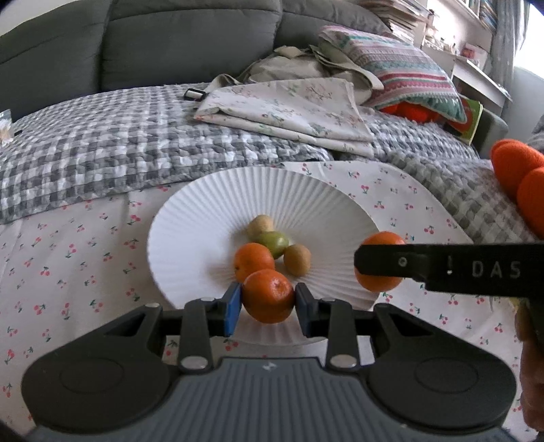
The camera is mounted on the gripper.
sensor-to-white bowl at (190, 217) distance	23.8 cm
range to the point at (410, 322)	7.5 cm
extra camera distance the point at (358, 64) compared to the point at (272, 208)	22.6 cm
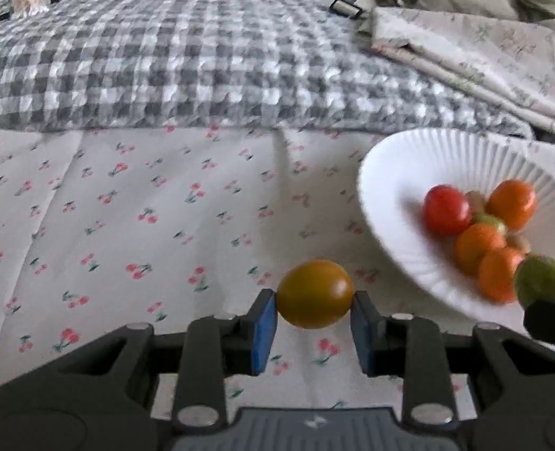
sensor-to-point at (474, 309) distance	19.9 cm
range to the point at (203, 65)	35.2 cm
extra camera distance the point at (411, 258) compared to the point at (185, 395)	15.6 cm
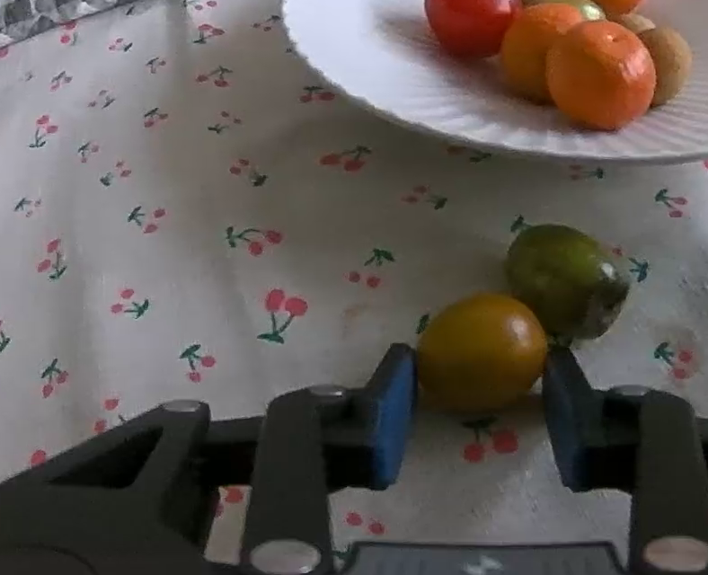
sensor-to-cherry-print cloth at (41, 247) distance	22.2 cm
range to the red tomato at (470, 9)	22.5 cm
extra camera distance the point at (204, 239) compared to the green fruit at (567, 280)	4.9 cm
